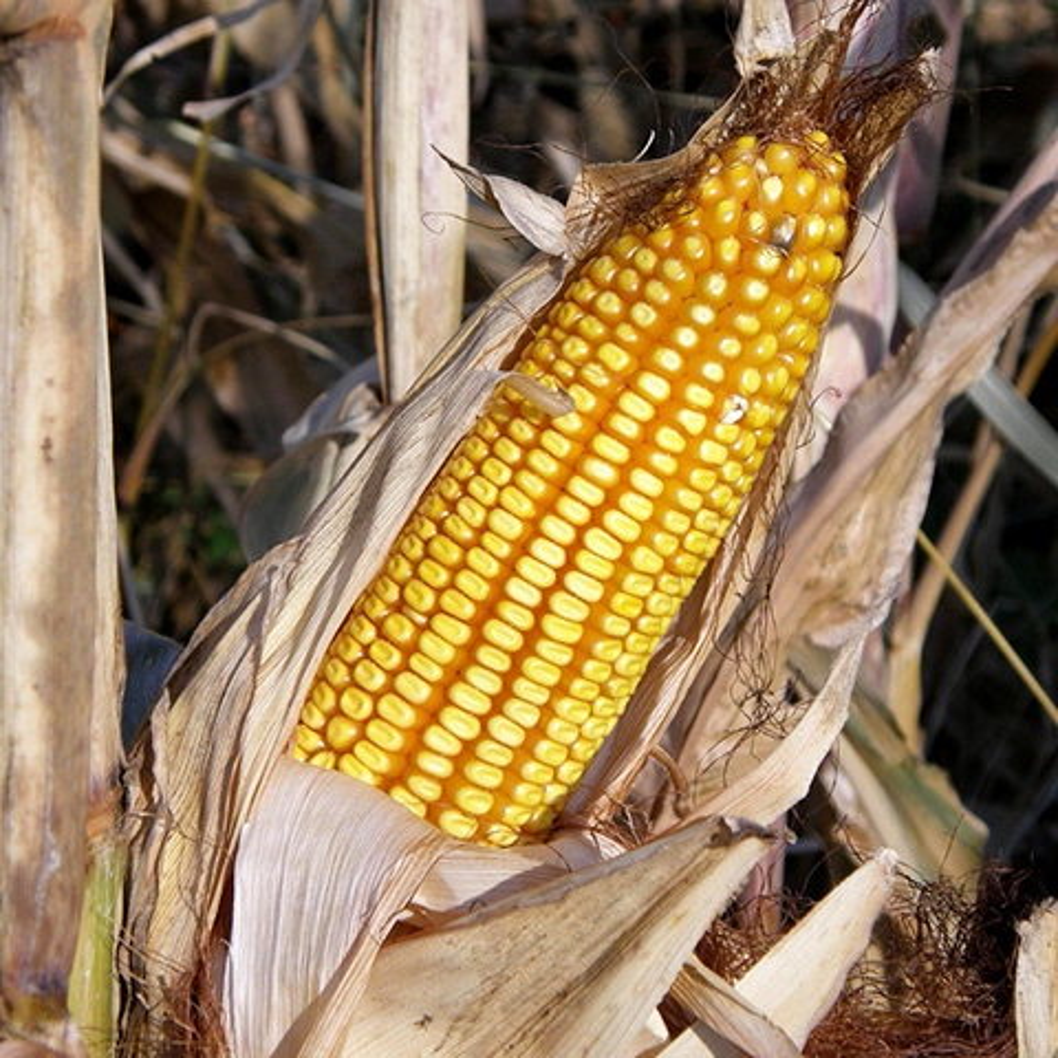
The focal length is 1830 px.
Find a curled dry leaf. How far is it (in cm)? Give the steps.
Location: (821, 951)
Edges: (770, 1017), (895, 854)
Span in the image = sqrt((895 - 770)**2 + (1017 - 854)**2) = 205 px
Physical span ~ 4.1 cm
Depth = focal length * physical span / span in the image = 1830 * 4.1 / 205 = 36.6 cm
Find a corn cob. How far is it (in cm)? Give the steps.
Location: (587, 503)
Edges: (395, 794), (818, 133)
Span in the image = sqrt((818 - 395)**2 + (794 - 133)**2) = 785 px
Physical span ~ 15.6 cm
Depth = focal length * physical span / span in the image = 1830 * 15.6 / 785 = 36.4 cm
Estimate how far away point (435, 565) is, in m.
0.37
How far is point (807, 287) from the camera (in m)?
0.35
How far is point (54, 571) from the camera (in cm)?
31.0
